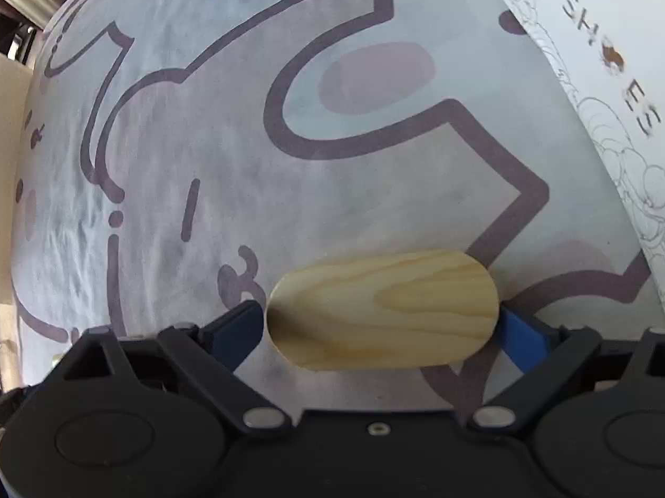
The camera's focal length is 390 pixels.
The block less wide than 0.019 metres?
Answer: No.
Find the distance between the block near (382,314) and the white shoe box near (653,17). (Unit: meters) Just the number.
Answer: 0.127
